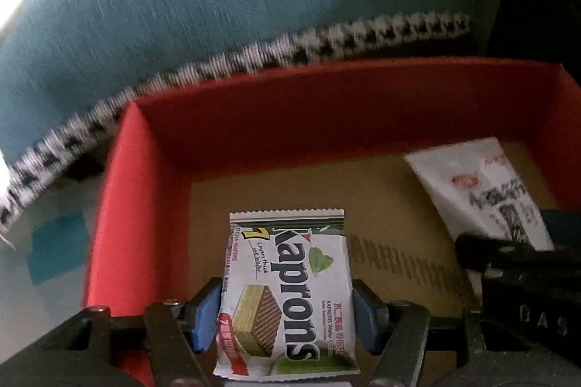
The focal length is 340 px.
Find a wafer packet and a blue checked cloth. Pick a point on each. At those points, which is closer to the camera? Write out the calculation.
Wafer packet: at (284, 319), depth ≈ 11.5 cm
Blue checked cloth: at (2, 296), depth ≈ 17.8 cm
Compare the depths: 11.5 < 17.8
Closer to the camera: wafer packet
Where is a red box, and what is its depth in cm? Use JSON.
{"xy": [180, 137], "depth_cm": 18.9}
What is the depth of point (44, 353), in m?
0.057
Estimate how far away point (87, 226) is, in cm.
21.0
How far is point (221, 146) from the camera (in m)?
0.197
